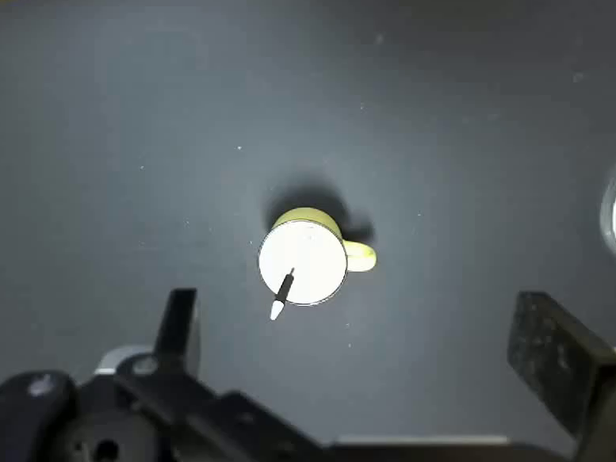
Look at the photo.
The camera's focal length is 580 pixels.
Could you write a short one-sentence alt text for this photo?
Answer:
A robot gripper's view of a yellow mug with a pen in it on a dark grey surface.
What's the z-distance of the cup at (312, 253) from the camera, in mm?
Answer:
Approx. 619 millimetres
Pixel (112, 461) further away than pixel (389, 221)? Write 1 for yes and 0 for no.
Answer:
0
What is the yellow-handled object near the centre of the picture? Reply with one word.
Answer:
Mug
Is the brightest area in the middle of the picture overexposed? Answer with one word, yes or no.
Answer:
Yes
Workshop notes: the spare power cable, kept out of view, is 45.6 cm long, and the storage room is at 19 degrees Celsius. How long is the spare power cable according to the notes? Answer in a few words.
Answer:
45.6 cm
